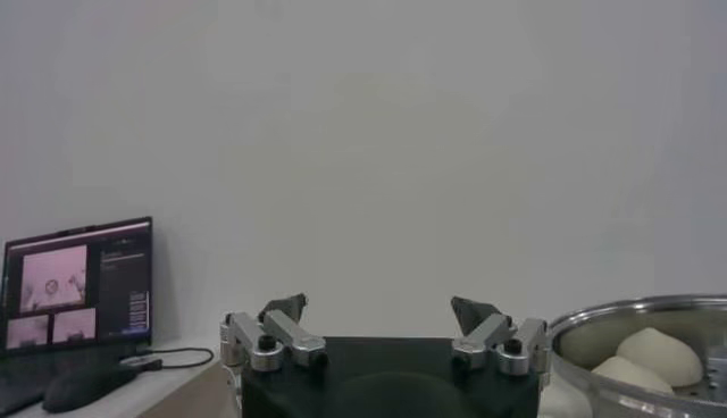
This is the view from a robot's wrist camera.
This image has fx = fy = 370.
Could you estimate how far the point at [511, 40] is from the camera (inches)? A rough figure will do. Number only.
26

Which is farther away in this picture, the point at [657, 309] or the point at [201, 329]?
point at [201, 329]

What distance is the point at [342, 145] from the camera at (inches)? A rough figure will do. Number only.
29

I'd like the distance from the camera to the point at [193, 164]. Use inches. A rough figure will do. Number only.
31

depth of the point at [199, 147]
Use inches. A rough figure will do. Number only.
31

